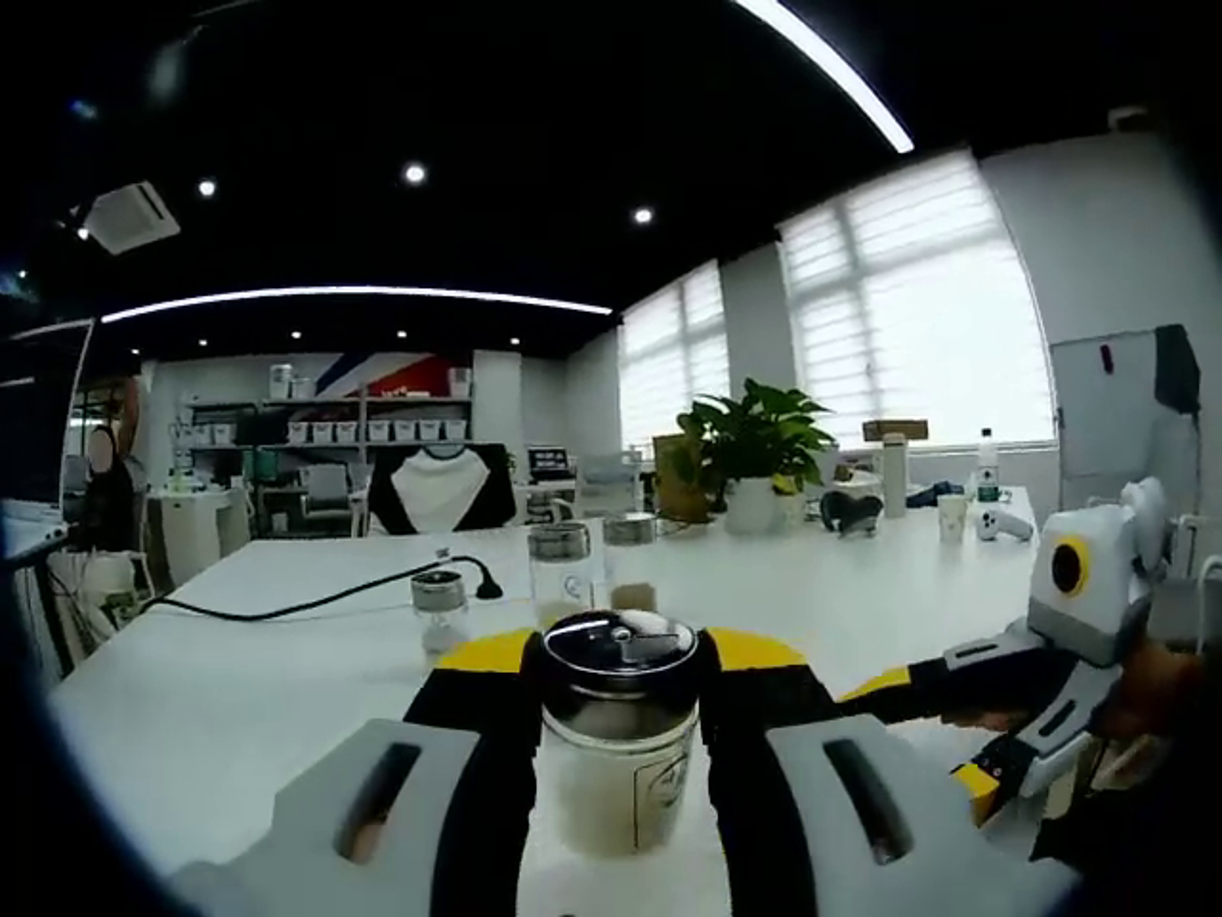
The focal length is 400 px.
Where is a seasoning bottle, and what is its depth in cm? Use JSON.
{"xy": [562, 564], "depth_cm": 32.2}
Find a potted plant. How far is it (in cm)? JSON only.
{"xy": [757, 438], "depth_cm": 87.2}
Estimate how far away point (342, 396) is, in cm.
406.6
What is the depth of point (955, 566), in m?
0.435
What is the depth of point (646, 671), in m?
0.089
